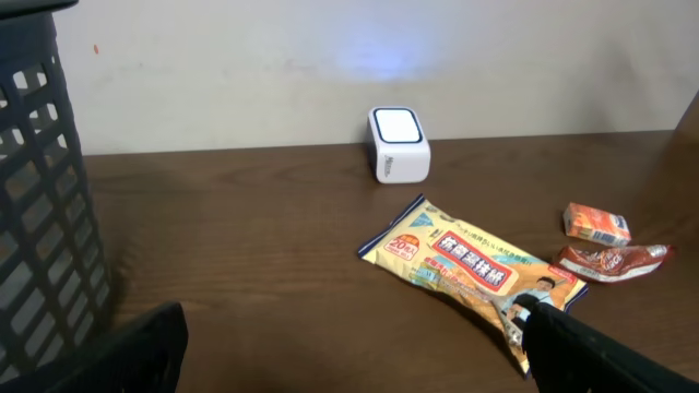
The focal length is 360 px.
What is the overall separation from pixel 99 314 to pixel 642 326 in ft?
1.750

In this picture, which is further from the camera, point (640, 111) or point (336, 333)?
point (640, 111)

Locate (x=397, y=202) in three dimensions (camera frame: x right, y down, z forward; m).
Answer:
(0.066, 0.008, 0.533)

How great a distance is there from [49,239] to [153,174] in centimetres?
34.9

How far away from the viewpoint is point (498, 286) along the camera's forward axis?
36.0cm

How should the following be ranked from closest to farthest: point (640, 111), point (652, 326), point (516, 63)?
point (652, 326) < point (516, 63) < point (640, 111)

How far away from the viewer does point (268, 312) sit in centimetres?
35.6

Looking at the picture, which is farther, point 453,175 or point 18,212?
point 453,175

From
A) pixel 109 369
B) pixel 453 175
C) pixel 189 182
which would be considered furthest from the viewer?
pixel 453 175

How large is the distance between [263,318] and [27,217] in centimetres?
20.8

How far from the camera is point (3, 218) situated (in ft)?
0.600

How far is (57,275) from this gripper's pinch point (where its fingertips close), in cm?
24.3

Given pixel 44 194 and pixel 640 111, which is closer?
pixel 44 194

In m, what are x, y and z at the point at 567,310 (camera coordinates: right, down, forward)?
(0.216, 0.115, 0.355)

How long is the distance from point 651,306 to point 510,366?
21.0cm

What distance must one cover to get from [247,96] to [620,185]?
0.676 meters

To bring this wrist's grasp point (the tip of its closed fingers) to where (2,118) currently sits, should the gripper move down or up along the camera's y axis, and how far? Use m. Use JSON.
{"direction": "up", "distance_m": 0.074}

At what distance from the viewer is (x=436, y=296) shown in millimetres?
389

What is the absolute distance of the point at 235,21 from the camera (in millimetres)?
528

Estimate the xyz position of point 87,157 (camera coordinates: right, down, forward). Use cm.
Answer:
(-43.3, -6.4, 57.4)

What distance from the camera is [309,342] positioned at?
33.3cm

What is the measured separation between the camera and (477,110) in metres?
0.712

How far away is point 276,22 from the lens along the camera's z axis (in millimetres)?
542

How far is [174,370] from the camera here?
0.296 feet

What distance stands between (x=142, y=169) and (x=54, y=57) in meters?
0.365

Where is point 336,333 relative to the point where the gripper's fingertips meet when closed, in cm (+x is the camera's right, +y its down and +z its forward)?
(-1.5, 9.8, 24.7)

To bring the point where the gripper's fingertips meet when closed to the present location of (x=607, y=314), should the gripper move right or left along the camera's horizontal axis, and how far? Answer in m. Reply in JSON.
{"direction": "right", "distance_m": 0.280}
